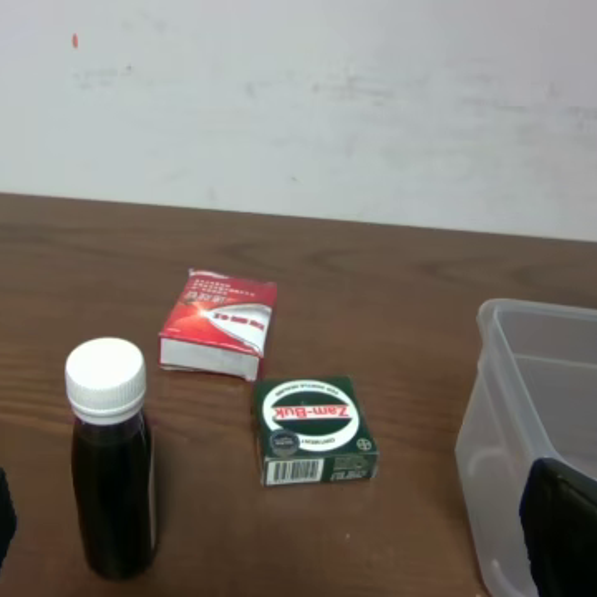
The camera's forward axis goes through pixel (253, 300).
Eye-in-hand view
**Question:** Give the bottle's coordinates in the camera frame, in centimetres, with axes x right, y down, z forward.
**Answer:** (-5.5, 6.0, 20.8)

